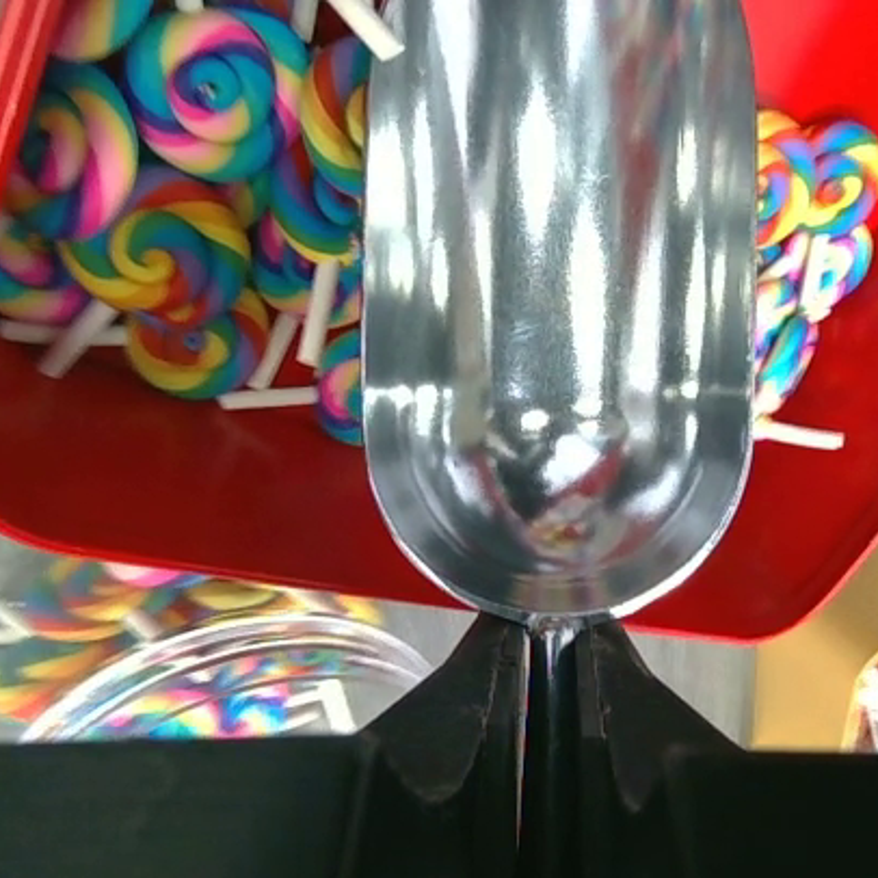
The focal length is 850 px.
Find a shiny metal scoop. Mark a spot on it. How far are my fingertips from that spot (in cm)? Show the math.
Where the fingertips would meet: pixel (551, 620), depth ~ 14.9 cm
Shiny metal scoop: pixel (561, 145), depth ~ 11.5 cm
Forward = object depth - fingertip depth = 11.5 - 14.9 = -3.4 cm
Right of the fingertips ~ 0.2 cm
Down from the fingertips ~ -6.9 cm
Straight-line distance = sqrt(forward**2 + right**2 + down**2) = sqrt((-3.4)**2 + 0.2**2 + (-6.9)**2) = 7.7 cm
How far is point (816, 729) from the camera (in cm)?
29.5
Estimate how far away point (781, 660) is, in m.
0.30
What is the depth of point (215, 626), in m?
0.17
